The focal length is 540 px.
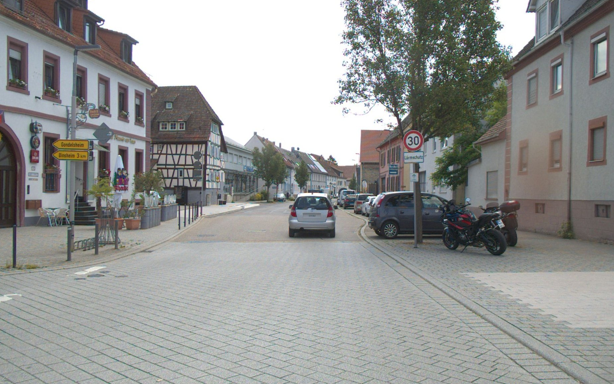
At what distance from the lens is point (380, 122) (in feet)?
57.8

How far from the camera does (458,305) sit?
7.66 meters

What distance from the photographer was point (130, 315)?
22.2 ft

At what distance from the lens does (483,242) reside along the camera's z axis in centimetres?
1412

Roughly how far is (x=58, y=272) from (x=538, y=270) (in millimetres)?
9598

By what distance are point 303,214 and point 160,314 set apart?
501 inches

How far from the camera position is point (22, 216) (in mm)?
21610

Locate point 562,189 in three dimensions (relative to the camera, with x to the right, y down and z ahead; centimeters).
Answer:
(939, -7, 1975)

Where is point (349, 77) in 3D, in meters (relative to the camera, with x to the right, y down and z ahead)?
(1.29, -3.31, 16.26)

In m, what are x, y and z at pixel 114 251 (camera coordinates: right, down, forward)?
(-5.32, 1.55, 14.87)

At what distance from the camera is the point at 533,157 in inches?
886

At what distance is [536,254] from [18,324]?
1154 cm

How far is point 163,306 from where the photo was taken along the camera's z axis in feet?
24.0

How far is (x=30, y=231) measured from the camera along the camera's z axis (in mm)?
20097

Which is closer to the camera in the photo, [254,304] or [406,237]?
[254,304]

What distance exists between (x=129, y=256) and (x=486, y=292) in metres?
9.47

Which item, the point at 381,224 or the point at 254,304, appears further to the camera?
the point at 381,224

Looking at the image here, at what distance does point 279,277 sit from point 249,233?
38.2 feet

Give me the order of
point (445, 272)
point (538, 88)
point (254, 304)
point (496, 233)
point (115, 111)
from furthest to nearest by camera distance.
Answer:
point (115, 111) > point (538, 88) > point (496, 233) > point (445, 272) > point (254, 304)

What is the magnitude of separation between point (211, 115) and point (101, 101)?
96.9 feet

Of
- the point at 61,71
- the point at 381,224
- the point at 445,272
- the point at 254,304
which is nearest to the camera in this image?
the point at 254,304

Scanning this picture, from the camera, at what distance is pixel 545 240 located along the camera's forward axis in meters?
17.6
